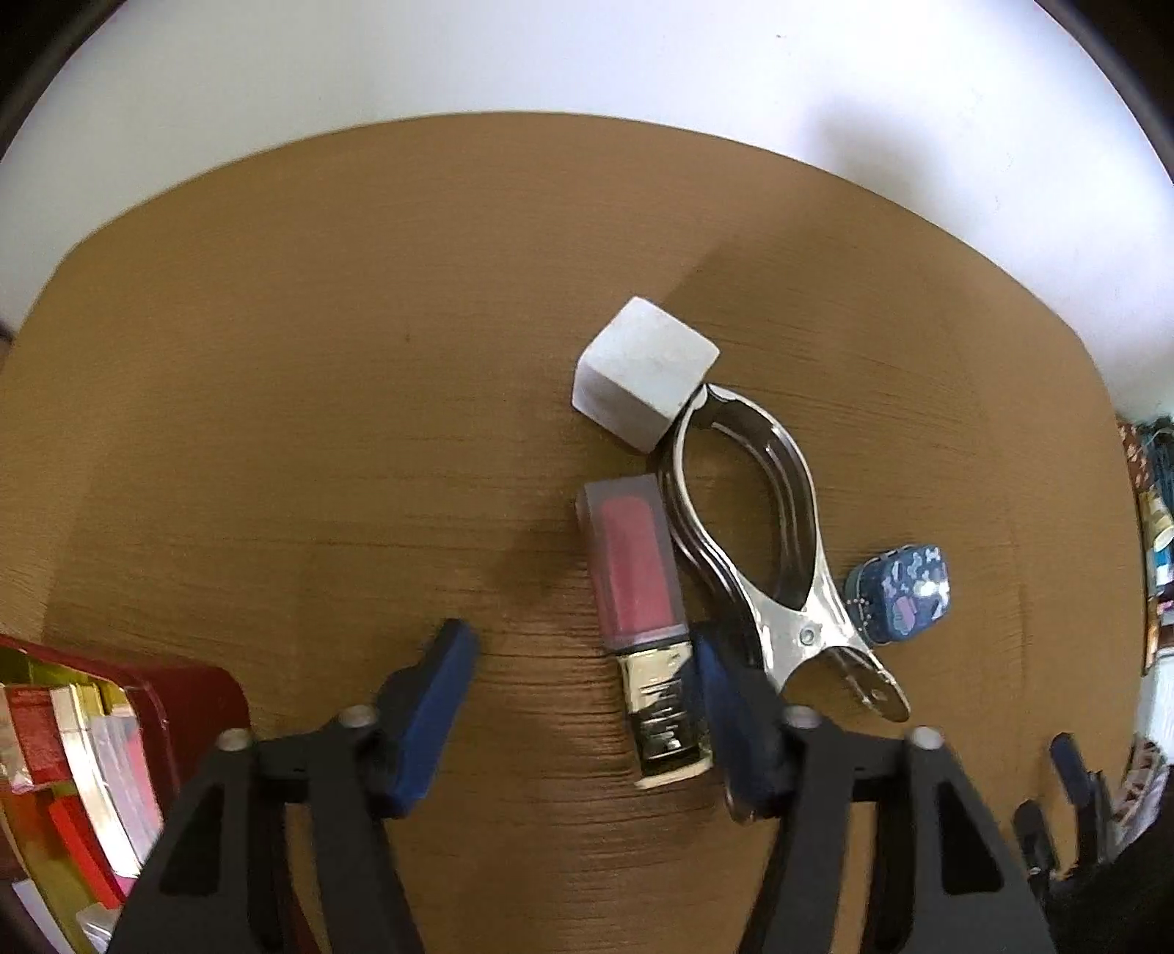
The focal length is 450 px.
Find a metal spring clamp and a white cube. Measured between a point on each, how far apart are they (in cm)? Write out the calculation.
Metal spring clamp: at (755, 528), depth ≈ 13.9 cm
White cube: at (645, 368), depth ≈ 12.4 cm
Difference in the image plane ≈ 6.1 cm
Depth difference = 13.9 − 12.4 = 1.5 cm
Straight-line distance = √(difference in the image plane² + depth difference²) = √(6.1² + 1.5²) = 6.3 cm
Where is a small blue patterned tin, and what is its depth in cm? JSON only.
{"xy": [898, 594], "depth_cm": 12.1}
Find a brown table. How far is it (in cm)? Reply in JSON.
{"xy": [294, 410], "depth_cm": 13.0}
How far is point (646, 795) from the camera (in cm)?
11.4
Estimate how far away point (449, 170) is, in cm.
16.8
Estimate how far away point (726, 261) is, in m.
0.164
